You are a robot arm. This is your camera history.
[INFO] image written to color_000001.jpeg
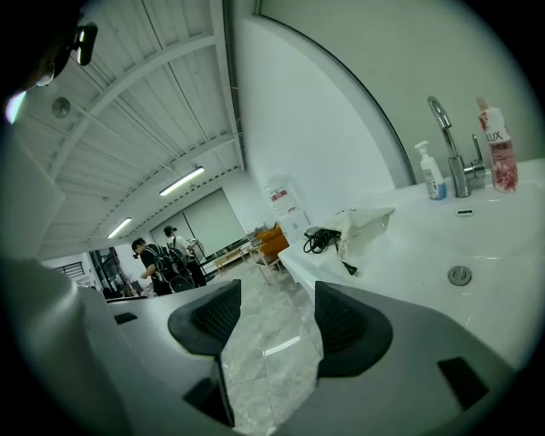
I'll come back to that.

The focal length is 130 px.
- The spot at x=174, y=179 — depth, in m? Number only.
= 2.78
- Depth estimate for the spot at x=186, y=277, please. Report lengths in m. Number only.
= 1.77
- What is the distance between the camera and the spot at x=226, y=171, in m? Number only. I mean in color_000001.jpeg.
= 3.85
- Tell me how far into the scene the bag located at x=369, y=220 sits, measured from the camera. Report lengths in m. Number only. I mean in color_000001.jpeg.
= 0.35
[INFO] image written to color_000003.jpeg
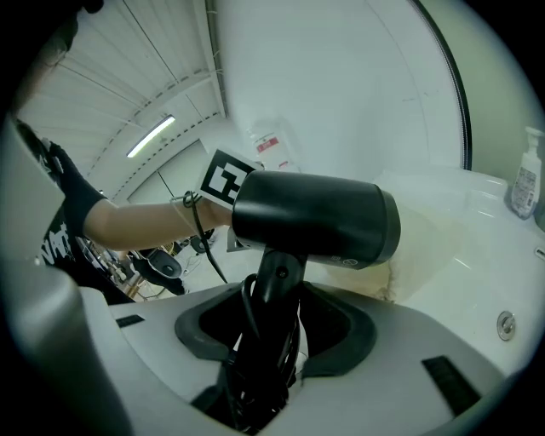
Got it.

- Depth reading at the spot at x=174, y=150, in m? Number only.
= 3.06
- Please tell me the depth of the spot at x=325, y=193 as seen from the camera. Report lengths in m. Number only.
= 0.09
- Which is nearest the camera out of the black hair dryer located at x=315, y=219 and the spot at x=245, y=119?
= black hair dryer located at x=315, y=219
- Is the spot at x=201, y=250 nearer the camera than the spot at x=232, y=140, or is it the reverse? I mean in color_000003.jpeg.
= spot at x=201, y=250
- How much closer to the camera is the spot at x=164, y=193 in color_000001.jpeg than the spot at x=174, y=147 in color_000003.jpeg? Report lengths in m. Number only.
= 0.61
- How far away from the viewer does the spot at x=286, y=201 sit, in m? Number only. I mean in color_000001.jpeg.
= 1.48
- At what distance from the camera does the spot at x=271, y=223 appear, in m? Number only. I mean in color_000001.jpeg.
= 4.09
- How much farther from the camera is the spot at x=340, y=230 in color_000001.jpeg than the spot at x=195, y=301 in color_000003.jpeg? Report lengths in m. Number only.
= 0.31
